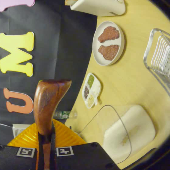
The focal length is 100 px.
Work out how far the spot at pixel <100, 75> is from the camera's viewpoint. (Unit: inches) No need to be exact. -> Close to 18 in.
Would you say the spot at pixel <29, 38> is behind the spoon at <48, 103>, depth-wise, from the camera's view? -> yes
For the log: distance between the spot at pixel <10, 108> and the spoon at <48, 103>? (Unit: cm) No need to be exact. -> The distance is about 88 cm.
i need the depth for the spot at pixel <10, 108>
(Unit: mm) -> 657 mm or so.
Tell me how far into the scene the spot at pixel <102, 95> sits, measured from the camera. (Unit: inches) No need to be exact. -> The camera is 17 in from the spot at pixel <102, 95>.
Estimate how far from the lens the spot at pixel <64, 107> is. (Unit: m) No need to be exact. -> Around 0.77 m.
